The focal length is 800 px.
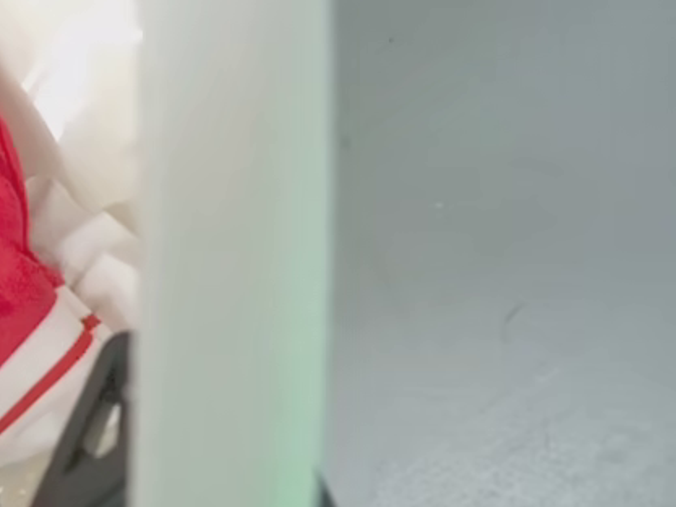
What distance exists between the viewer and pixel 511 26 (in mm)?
199

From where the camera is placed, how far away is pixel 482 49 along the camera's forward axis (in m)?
0.201

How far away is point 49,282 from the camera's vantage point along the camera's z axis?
7.62 inches

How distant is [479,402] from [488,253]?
0.042 meters

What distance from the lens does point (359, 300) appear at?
0.218 m

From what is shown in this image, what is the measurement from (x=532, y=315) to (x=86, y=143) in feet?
0.404

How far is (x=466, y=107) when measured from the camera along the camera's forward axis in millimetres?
205

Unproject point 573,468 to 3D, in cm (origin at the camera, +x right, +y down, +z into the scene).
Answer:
(6.2, 5.9, 23.0)

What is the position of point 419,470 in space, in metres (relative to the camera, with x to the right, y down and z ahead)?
(0.022, 0.061, 0.230)

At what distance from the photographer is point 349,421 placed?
0.227 metres

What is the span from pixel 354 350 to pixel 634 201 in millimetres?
76

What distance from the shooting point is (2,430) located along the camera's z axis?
0.656ft

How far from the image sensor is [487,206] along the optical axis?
0.210m

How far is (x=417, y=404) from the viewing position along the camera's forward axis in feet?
0.737

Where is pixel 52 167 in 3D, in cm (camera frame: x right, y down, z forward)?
(-7.6, -2.4, 20.5)

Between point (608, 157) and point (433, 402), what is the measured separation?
0.246ft
